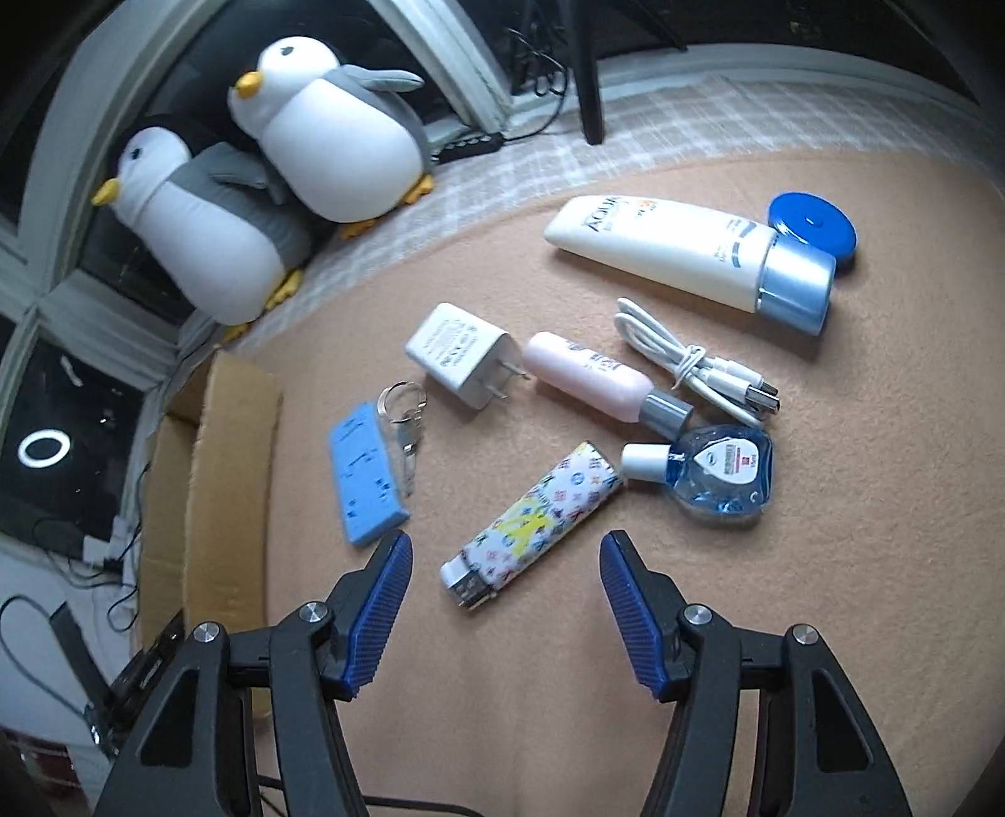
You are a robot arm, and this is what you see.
- Along the camera's left-right direction, which way would the white lotion tube located at (684, 255) have to move to get farther from the blue clip: right or left?
= right
- Does the blue liquid bottle located at (715, 480) fail to be farther from the lens than the white charger plug?
= yes
- Which way could the patterned lighter slide in the image and risk hitting the blue liquid bottle located at (715, 480), right or left?
= right
- Would the blue clip need a longer hook than the blue liquid bottle located at (715, 480) to pull it in to the camera?
= yes
- Looking from the camera, where would a wedge on the blue liquid bottle located at (715, 480) stop it from drifting sideways into the white charger plug, left or right?
= left
- If the patterned lighter is tapped gently on its left side as the camera sees it, so it shifts a bit, are the blue clip and the patterned lighter further apart or closer together afterwards?
= further apart
